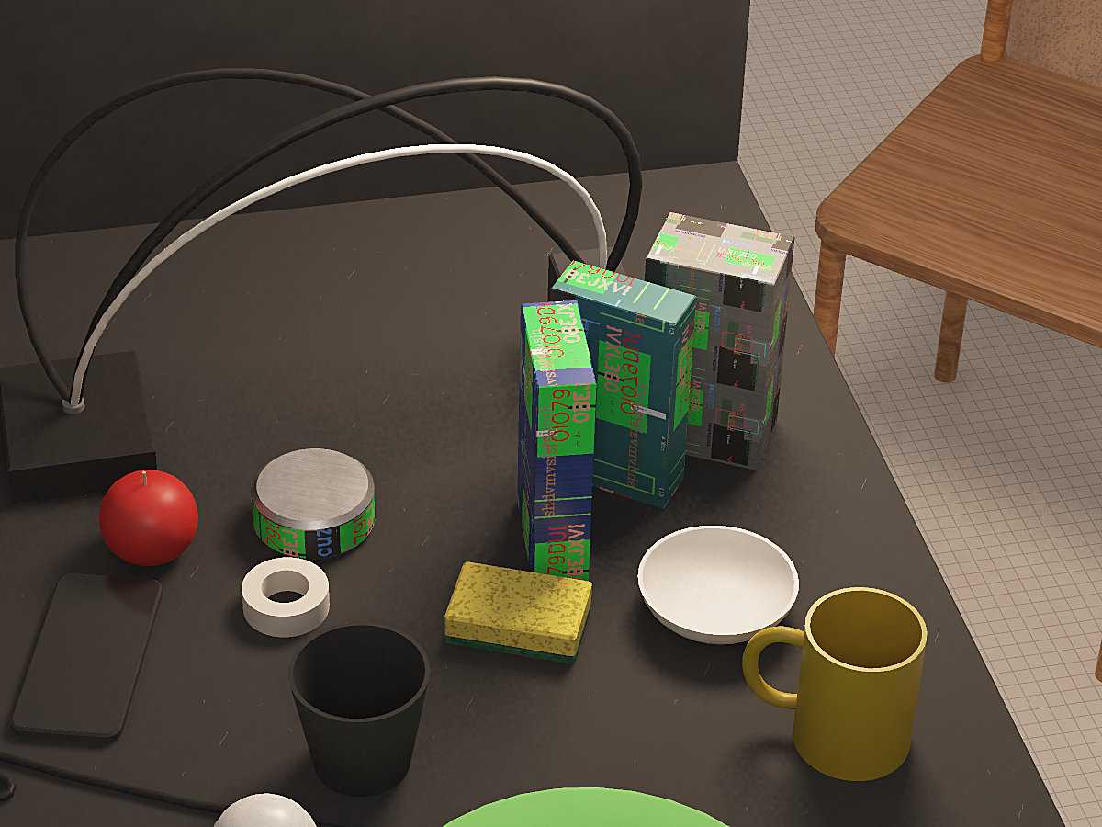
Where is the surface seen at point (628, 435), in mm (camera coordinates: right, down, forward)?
(54, 15, 1820)

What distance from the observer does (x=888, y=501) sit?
186.0 cm

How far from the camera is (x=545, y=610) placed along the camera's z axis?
1.73m

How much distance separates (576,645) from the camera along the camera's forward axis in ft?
5.64

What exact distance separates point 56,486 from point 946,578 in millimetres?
1406

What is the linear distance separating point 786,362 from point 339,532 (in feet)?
1.30

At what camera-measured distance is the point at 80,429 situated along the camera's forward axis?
1.85m

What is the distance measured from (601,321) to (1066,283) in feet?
3.31

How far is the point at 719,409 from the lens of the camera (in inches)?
73.15

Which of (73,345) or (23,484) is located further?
(73,345)

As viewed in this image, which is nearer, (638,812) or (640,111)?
(638,812)

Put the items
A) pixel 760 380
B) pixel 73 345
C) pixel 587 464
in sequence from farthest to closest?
pixel 73 345, pixel 760 380, pixel 587 464

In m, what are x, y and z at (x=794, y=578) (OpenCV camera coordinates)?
(0.163, 0.110, 1.752)

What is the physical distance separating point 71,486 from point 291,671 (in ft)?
1.03

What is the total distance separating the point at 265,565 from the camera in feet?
5.79

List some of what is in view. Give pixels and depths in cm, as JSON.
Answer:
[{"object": "bowl", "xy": [717, 583], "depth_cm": 178.3}, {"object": "mug", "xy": [841, 697], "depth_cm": 160.9}]

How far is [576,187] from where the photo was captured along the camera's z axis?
1.85 meters

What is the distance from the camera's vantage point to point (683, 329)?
1765 mm
